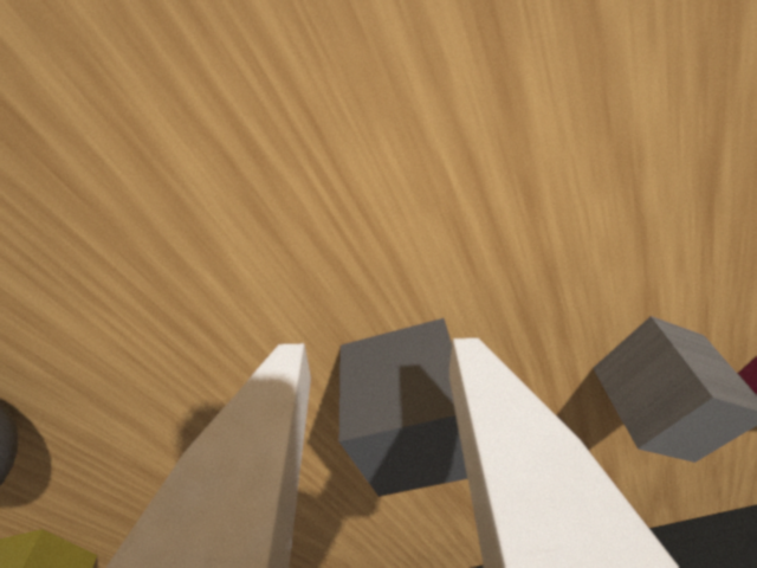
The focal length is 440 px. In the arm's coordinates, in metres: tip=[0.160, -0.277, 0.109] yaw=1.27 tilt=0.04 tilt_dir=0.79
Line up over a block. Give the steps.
Block: at (401, 410)
Going straight down, the gripper lands at: (372, 266)
Error right in the picture ~ 0.008 m
Error up in the picture ~ -0.034 m
Picture right, in the arm's axes = (cos(yaw), sin(yaw)) = (cos(1.27), sin(1.27)) = (0.296, 0.955)
Picture up, in the arm's axes = (-sin(yaw), cos(yaw)) = (-0.955, 0.296)
Move = error right * picture right + error up * picture up = 0.008 * (0.296, 0.955) + (-0.034) * (-0.955, 0.296) = (0.035, -0.002) m
New position = tip + move = (0.160, -0.277) + (0.035, -0.002) = (0.195, -0.279) m
Distance to move = sqrt(0.035**2 + (-0.002)**2) = 0.035 m
Lined up already (within 0.02 m)? 0.035 >= 0.02, so no
